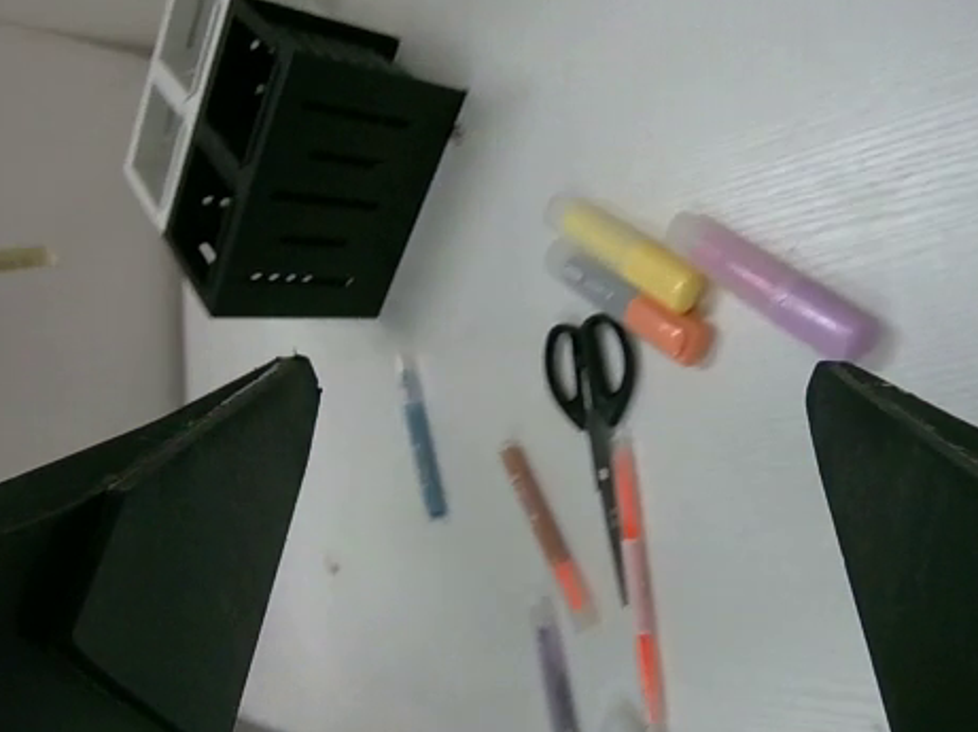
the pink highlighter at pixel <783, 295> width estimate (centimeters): 2.4
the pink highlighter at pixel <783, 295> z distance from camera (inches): 14.8
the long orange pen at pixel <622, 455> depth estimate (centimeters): 45.2
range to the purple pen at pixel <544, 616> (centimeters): 49.1
